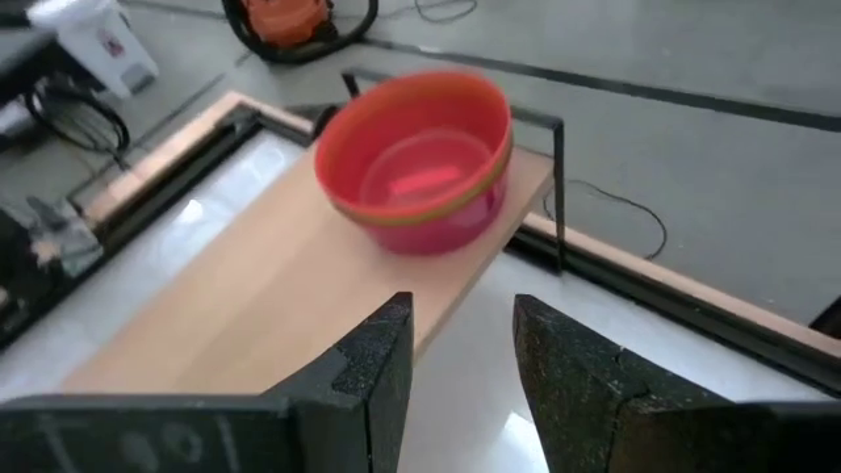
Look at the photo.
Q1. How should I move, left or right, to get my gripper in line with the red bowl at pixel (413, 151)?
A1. left

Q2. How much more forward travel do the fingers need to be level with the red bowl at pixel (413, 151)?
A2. 212 millimetres

